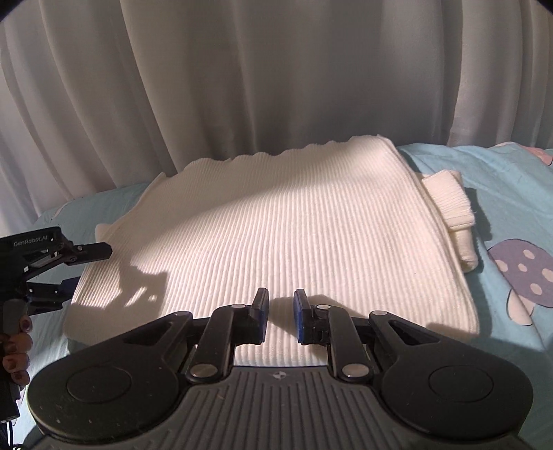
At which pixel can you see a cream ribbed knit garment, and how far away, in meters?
(294, 225), 0.219 meters

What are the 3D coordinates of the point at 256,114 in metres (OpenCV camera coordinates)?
(-0.040, -0.190, 0.370)

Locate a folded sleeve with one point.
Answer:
(449, 204)

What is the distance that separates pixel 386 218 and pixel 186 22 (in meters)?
0.37

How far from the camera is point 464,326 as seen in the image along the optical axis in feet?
0.41

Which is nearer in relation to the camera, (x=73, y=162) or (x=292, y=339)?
(x=292, y=339)

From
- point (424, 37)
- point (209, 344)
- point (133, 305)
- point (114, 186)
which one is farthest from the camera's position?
point (114, 186)

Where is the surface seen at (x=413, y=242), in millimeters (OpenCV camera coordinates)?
(98, 5, 177)

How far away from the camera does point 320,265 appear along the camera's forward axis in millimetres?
186

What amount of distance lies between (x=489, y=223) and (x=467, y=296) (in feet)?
0.36

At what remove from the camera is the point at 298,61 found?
0.30 meters

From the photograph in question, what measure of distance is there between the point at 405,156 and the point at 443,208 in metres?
0.14

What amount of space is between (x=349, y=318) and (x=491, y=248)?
18.7cm

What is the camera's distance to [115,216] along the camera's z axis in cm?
34.6

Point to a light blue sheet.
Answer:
(518, 194)

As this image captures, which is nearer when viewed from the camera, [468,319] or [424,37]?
[468,319]

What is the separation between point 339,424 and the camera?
4.0 cm

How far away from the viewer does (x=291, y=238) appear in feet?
0.69

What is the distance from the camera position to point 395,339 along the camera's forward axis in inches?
2.69

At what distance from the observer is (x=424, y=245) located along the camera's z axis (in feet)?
0.56
